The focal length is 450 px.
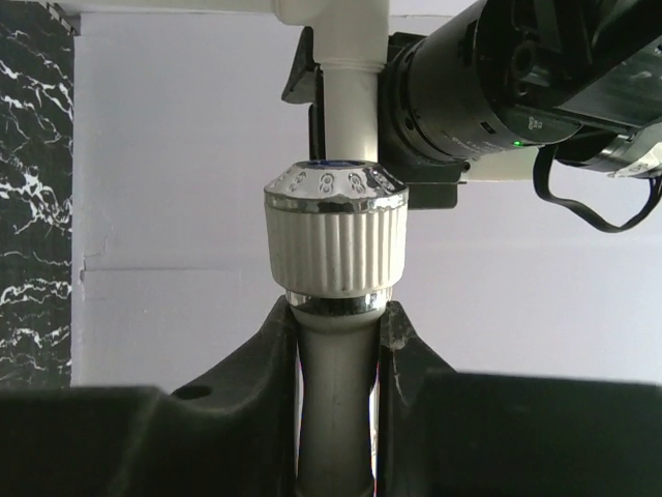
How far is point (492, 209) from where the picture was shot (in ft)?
2.380

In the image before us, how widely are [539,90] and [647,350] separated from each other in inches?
30.77

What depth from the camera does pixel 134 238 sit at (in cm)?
70.6

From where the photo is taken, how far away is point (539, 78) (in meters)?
0.127

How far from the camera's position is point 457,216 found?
2.373 feet

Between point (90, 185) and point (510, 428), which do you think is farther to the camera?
point (90, 185)

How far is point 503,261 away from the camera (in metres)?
0.719

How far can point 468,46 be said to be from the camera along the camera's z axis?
14.9 cm

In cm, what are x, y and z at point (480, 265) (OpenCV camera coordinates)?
(24.6, 2.8, 71.8)

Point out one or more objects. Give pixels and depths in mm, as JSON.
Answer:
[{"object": "white faucet", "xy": [338, 409], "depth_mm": 115}]

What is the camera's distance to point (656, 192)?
190mm

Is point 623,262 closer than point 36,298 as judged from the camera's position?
No

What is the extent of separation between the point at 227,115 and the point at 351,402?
0.680 metres

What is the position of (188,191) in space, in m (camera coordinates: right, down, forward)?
(-0.219, -0.089, 0.715)

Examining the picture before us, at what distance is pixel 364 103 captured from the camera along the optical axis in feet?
0.690

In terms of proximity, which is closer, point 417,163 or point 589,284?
point 417,163

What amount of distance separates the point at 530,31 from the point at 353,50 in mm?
85

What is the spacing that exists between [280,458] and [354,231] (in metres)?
0.051
